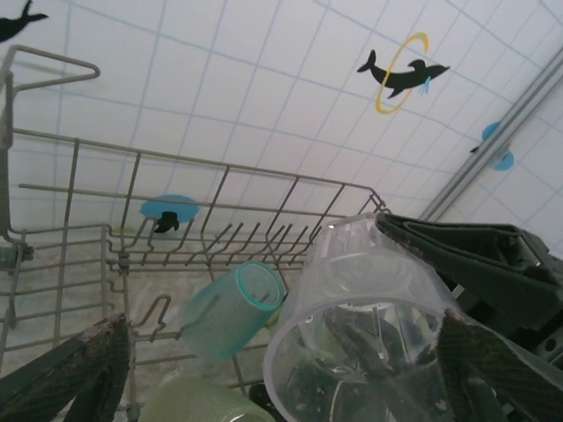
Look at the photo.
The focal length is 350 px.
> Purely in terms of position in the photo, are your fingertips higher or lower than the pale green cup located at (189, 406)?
higher
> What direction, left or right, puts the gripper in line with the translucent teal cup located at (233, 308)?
left
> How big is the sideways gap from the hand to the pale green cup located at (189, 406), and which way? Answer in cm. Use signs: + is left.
6.8
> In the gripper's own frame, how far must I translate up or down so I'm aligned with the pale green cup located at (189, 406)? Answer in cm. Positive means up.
-16.6
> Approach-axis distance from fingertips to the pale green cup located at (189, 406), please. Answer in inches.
3.4
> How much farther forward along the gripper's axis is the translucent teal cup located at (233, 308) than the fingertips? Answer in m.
0.172
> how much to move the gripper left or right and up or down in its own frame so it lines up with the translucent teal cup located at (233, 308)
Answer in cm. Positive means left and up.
(4.6, -15.2)
